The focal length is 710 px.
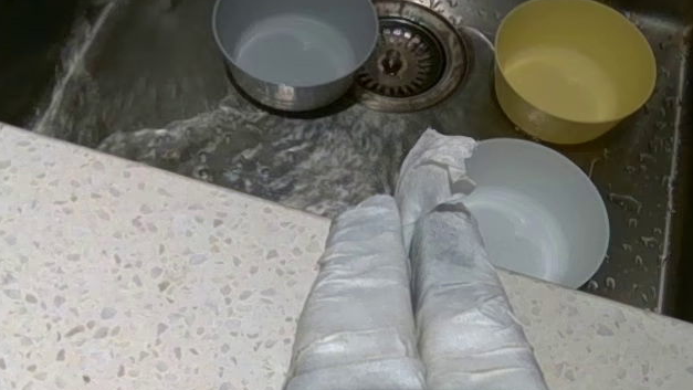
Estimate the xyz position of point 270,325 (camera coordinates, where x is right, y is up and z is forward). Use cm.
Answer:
(-2.5, -4.2, 22.5)

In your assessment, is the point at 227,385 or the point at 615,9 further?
the point at 615,9

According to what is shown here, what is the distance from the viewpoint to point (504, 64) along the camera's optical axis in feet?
1.829

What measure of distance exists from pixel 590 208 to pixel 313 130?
0.203m

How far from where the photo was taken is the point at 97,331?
220 millimetres

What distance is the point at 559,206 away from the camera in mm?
493

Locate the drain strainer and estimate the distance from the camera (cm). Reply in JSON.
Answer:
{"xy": [410, 59], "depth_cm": 57.3}

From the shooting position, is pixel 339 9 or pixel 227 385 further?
pixel 339 9

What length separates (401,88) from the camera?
0.558 metres

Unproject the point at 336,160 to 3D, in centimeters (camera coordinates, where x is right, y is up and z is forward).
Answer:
(-0.8, 2.4, 51.9)

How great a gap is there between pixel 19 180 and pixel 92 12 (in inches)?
13.87

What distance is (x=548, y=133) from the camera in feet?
1.745

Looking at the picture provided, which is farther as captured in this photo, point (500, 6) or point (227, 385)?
point (500, 6)

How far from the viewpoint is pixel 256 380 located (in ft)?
0.706

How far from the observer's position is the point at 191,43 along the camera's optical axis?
56.6cm

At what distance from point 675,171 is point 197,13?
15.17 inches

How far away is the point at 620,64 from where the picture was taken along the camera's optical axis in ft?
1.801

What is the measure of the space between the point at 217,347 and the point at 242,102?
1.124 ft
